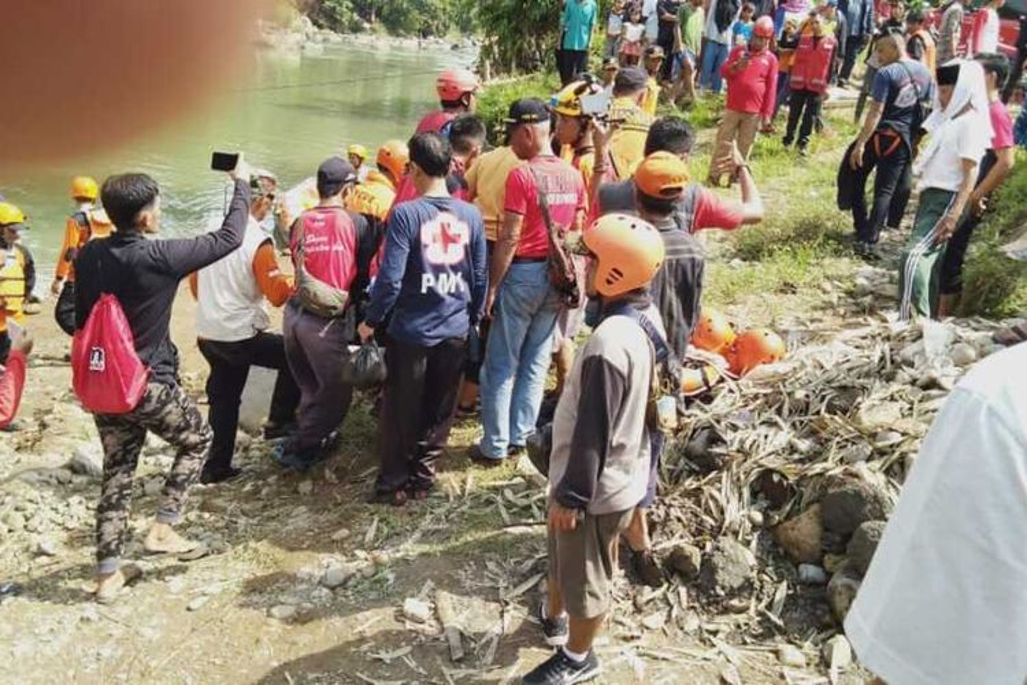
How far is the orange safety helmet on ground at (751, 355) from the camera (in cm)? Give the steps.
Edges: (725, 360), (781, 337)
Real size ≈ 37.9 cm
Size in the image = √((781 − 725)² + (360 − 337)²) = 61 px
Focal length ≈ 850 px
Distance from the camera = focal length × real size ÷ size in the image = 850 × 37.9 ÷ 61 = 528.1 cm
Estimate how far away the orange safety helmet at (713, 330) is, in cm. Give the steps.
Edges: (716, 310), (700, 349)
Real size ≈ 26.8 cm
Size in the image = √((716 − 700)² + (349 − 310)²) = 42 px
Distance from the camera = focal length × real size ÷ size in the image = 850 × 26.8 ÷ 42 = 542.4 cm
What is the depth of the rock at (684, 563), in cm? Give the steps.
Edges: (684, 543), (684, 579)
Real size ≈ 16.8 cm
Size in the image = 579 − 543 = 36 px
Distance from the camera = focal length × real size ÷ size in the image = 850 × 16.8 ÷ 36 = 396.7 cm
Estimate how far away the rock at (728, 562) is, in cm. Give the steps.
Edges: (744, 545), (711, 592)
Real size ≈ 25.6 cm
Size in the image = √((744 − 711)² + (592 − 545)²) = 57 px
Distance from the camera = focal length × real size ÷ size in the image = 850 × 25.6 ÷ 57 = 381.8 cm
